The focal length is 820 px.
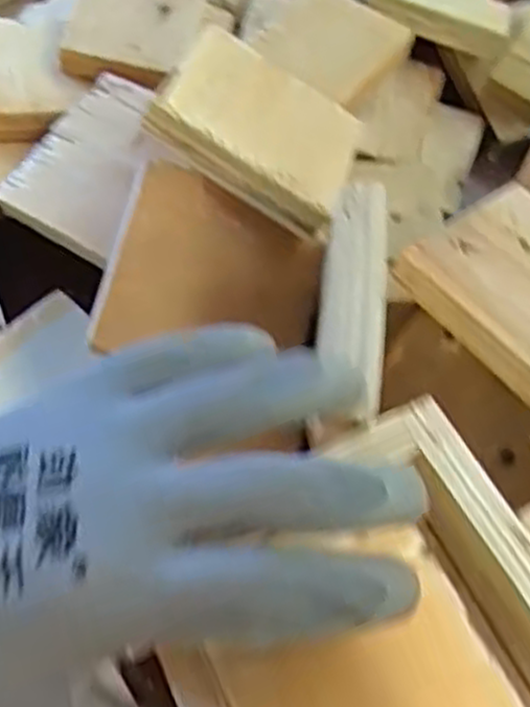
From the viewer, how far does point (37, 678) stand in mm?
242

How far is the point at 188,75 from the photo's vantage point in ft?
1.130

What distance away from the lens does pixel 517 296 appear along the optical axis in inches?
13.69

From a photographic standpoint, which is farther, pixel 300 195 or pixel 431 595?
pixel 300 195

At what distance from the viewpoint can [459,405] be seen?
369mm

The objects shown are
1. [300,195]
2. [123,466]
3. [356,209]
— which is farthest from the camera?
[300,195]

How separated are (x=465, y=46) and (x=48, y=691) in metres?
0.403

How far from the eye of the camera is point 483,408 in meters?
0.365

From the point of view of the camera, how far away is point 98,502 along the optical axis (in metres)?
0.238

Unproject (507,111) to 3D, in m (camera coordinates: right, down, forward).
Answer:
(0.146, -0.145, 0.482)

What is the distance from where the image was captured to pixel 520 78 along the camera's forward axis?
472mm

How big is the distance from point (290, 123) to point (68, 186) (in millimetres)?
109

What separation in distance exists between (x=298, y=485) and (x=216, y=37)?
0.725 ft

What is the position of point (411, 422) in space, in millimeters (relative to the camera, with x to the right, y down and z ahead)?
(52, 24, 303)

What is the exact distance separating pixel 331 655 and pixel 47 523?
0.329ft

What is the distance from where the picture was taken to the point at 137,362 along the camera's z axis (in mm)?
277

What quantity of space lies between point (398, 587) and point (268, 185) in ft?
0.552

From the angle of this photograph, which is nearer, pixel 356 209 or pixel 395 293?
pixel 356 209

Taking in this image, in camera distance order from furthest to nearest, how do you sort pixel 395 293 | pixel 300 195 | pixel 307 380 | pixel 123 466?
pixel 395 293
pixel 300 195
pixel 307 380
pixel 123 466

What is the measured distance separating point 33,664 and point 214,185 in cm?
19.6

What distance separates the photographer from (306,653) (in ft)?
0.891

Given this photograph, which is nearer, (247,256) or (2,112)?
(247,256)

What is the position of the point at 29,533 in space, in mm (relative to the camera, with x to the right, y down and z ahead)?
(-64, 48, 233)
